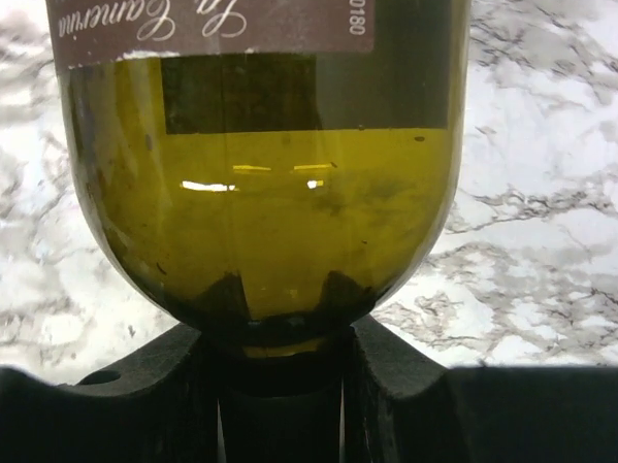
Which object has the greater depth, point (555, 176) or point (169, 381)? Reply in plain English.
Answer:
I'd go with point (555, 176).
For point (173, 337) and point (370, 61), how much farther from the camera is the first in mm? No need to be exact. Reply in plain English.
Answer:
Point (173, 337) is 25 mm farther back.
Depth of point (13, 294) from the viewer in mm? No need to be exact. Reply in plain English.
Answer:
Estimated at 352 mm.
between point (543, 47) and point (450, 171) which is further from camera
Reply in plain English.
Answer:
Looks like point (543, 47).
